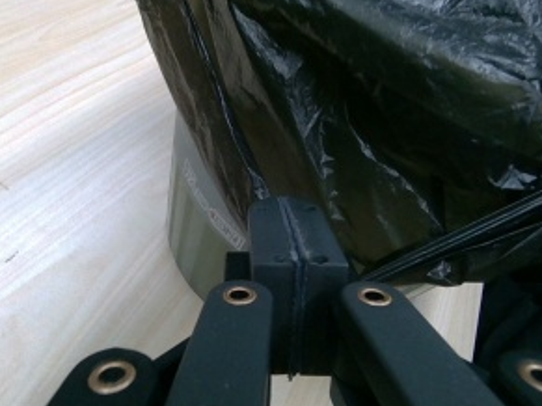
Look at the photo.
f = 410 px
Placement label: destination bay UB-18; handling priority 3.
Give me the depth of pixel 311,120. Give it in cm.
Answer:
10.8
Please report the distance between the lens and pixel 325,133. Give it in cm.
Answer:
11.3
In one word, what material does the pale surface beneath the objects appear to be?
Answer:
Wood
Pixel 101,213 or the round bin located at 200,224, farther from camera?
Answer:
pixel 101,213
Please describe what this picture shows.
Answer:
The picture shows a black gripper with its jaws together in front of a rounded container covered by a shiny black plastic bag, on a pale surface with a wood-grain pattern.
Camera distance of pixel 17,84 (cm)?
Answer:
29.4
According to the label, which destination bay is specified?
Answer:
The specified destination bay is UB-18.
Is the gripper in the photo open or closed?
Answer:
The gripper is closed.
